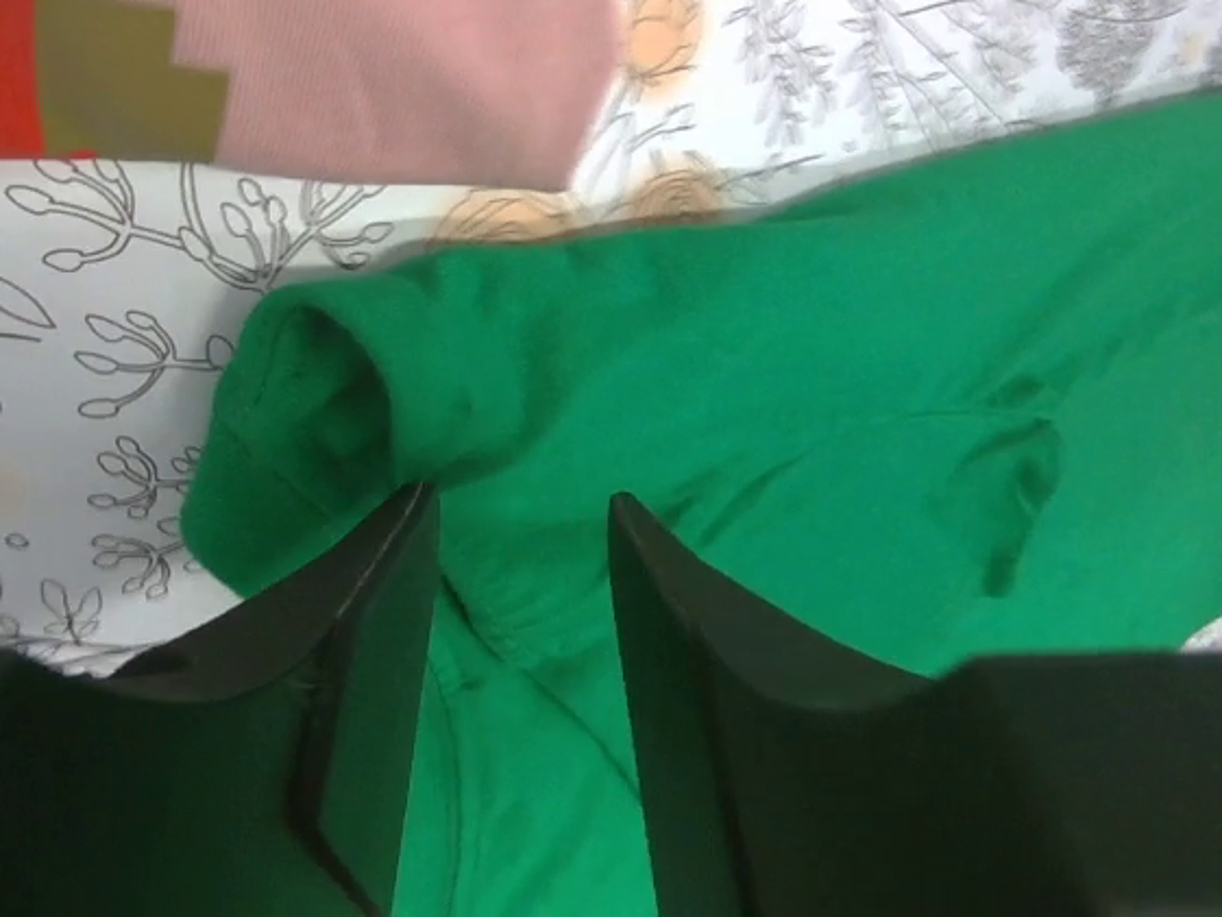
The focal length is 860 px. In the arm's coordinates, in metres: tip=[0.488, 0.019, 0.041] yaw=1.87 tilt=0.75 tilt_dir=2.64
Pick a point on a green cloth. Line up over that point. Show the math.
Green cloth: pixel (924, 399)
Spot straight below the gripper: (476, 476)
Gap right in the picture ≈ 0.148 m
Gap up in the picture ≈ -0.016 m, ignoring height (the point only appears above the landing spot because of the viewpoint)
Picture right, in the arm's axes = (cos(yaw), sin(yaw)) = (cos(1.87), sin(1.87)) = (-0.295, 0.956)
Picture up, in the arm's axes = (-sin(yaw), cos(yaw)) = (-0.956, -0.295)
Move = gap right × picture right + gap up × picture up = 0.148 × (-0.295, 0.956) + (-0.016) × (-0.956, -0.295) = (-0.028, 0.146) m
Goal = tip + move = (0.488, 0.019) + (-0.028, 0.146) = (0.460, 0.165) m
Distance to move = √((-0.028)² + 0.146²) = 0.149 m
Already lined up (within 0.02 m)? 0.149 ≥ 0.02, so no
